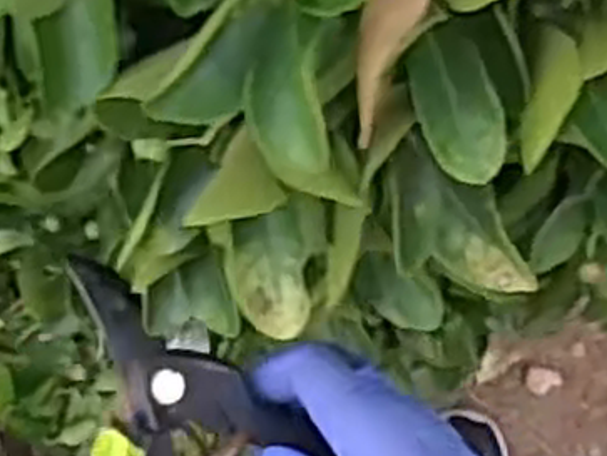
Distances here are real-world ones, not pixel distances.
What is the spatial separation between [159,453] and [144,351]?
3.6cm

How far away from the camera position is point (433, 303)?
1.338 feet

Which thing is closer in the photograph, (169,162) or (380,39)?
(380,39)

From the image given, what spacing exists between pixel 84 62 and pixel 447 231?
11.0 centimetres

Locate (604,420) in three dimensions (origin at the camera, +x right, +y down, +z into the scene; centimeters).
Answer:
(30.7, 19.8, 131.3)

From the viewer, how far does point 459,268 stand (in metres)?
0.360

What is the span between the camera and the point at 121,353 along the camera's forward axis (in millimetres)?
428

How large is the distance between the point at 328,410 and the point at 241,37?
18.5 centimetres

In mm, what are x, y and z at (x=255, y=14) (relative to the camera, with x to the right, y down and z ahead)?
(-11, -47, 283)

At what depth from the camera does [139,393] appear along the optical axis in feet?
1.407

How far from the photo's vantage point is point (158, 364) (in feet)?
1.417

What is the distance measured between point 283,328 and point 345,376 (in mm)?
116

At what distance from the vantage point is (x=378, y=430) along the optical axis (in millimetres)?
420

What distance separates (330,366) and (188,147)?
0.136m

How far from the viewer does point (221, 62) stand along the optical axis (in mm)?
279

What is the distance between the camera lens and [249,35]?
281 millimetres

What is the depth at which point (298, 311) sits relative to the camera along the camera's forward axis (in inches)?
12.92

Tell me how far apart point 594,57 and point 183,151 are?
10.5 centimetres

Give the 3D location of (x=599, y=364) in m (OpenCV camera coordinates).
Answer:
(0.299, 0.140, 1.304)
